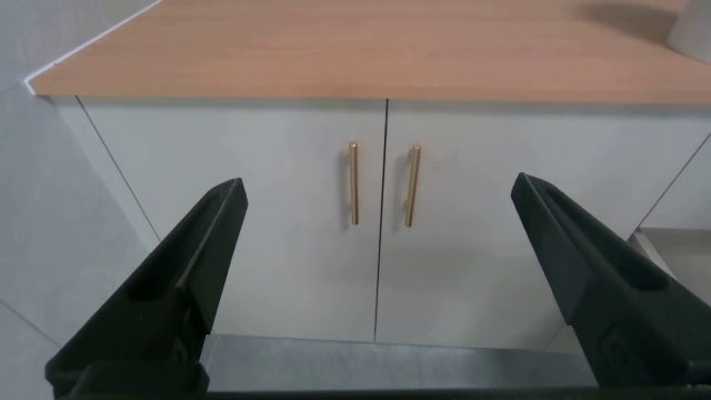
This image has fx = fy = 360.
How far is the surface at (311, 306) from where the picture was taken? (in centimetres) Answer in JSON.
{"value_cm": 78.4}
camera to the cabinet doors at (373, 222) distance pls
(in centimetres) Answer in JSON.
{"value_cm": 59.0}
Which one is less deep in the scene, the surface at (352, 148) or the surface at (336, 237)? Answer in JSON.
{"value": "surface at (352, 148)"}
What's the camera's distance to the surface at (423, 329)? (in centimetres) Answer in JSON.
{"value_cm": 83.6}
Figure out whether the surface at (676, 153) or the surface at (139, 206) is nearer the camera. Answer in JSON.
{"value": "surface at (676, 153)"}
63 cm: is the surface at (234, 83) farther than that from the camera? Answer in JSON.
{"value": false}
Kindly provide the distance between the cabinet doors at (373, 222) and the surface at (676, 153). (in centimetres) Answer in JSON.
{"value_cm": 42.9}
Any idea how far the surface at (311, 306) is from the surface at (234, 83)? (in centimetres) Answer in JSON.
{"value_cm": 51.7}
